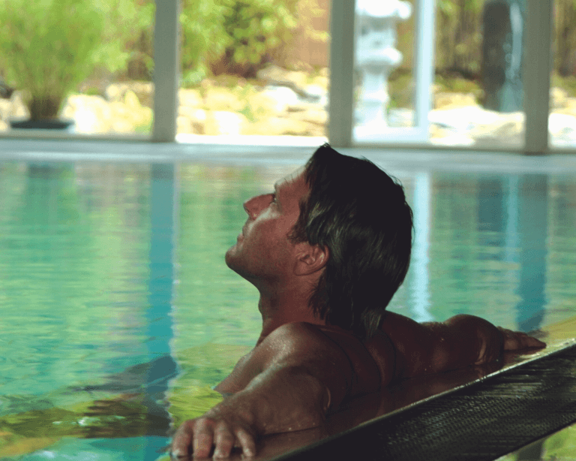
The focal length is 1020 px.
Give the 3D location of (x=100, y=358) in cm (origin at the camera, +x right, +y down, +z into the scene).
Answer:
(-43, 29, 232)

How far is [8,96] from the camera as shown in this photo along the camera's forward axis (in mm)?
13852

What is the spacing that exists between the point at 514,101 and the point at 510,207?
6707 mm

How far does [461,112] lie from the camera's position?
1317 cm

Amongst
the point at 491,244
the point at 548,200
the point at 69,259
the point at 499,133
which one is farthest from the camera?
the point at 499,133

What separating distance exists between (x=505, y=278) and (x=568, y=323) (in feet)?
3.42

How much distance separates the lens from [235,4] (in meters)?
13.9

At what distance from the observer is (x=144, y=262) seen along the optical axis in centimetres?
385

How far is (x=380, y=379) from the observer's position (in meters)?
1.89

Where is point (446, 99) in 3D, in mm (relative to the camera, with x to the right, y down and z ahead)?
(2055, -1695, 13242)

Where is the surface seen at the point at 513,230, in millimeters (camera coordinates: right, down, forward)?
(1151, -2, 5219)

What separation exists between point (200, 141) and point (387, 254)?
12194 mm

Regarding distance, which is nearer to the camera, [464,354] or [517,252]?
[464,354]

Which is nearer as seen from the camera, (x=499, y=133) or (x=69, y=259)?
(x=69, y=259)

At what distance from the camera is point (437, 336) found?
82.6 inches

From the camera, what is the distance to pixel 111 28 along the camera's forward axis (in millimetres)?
13828

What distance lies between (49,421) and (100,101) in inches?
485

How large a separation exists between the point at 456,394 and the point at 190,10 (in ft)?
40.5

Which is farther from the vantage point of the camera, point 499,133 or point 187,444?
point 499,133

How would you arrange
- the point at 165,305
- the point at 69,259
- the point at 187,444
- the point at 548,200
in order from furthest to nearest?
the point at 548,200 > the point at 69,259 > the point at 165,305 > the point at 187,444

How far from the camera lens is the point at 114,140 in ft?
44.9

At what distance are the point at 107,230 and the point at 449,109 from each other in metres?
9.12

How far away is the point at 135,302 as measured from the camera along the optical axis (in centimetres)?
304
